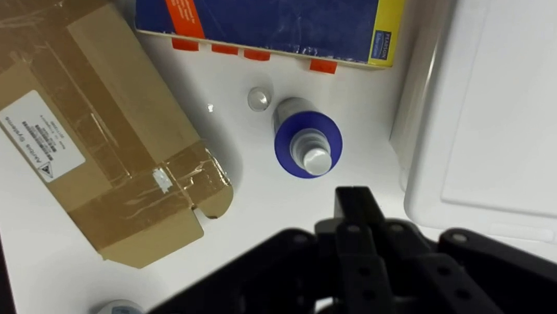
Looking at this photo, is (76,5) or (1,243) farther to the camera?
(1,243)

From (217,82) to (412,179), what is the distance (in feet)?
0.693

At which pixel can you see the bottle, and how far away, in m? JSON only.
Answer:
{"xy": [308, 143], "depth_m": 0.248}

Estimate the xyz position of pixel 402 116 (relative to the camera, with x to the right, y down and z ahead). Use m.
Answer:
(0.127, -0.041, 0.391)

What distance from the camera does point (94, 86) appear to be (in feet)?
1.097

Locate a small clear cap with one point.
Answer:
(259, 99)

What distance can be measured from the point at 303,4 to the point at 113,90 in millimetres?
183

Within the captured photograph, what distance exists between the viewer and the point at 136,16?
0.335m

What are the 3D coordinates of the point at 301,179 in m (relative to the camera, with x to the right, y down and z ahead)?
(0.025, 0.026, 0.423)

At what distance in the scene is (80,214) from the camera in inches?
14.62

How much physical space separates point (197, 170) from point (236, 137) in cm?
6.5

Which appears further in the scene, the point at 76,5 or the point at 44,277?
the point at 44,277

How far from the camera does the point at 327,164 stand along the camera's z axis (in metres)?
0.243

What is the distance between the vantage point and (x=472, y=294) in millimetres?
87

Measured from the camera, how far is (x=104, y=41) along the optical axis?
0.327m

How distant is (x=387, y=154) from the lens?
43.0 cm

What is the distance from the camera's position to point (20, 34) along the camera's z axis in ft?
1.067

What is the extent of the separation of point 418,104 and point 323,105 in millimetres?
117

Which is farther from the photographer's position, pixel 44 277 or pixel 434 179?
pixel 44 277
